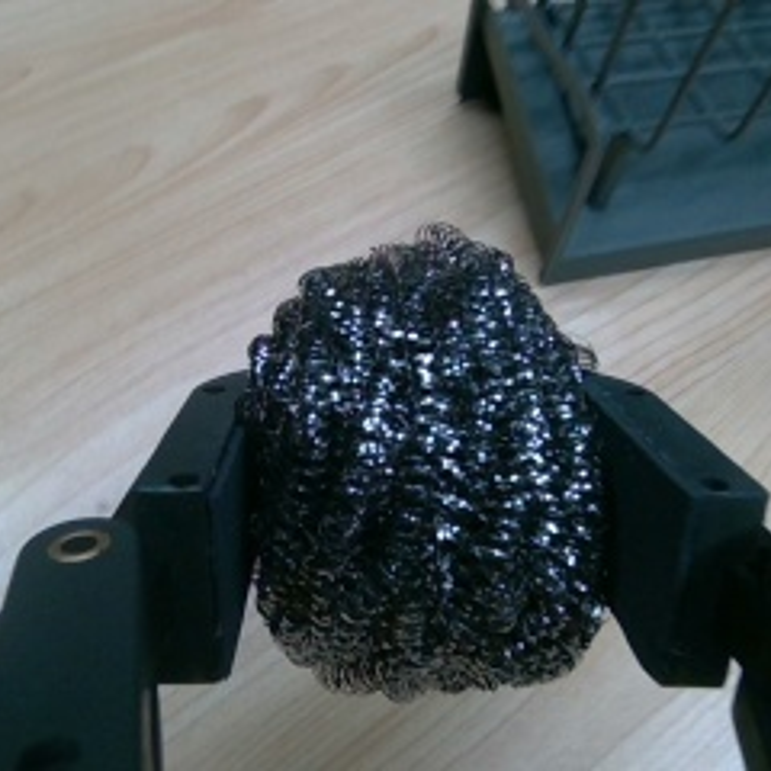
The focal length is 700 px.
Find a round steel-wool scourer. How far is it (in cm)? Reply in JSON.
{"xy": [428, 525], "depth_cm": 7.9}
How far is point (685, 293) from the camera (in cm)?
22.9
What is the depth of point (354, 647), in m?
0.085
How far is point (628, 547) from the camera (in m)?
0.082
